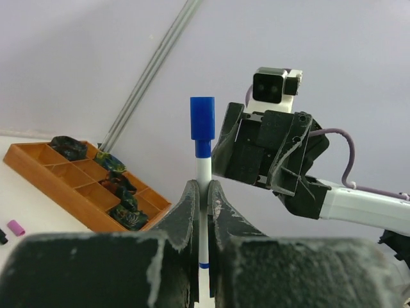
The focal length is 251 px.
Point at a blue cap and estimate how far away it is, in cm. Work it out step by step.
Location: (202, 117)
Endpoints: (202, 96), (202, 157)
Apparent size = 157 - 96 = 61 px
Real size ≈ 3.2 cm
Distance = focal length * real size / apparent size = 251 * 3.2 / 61 = 13.2 cm
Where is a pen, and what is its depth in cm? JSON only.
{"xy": [203, 170], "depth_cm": 13.9}
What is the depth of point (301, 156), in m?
0.298
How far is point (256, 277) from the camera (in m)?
0.034
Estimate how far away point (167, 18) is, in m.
0.868
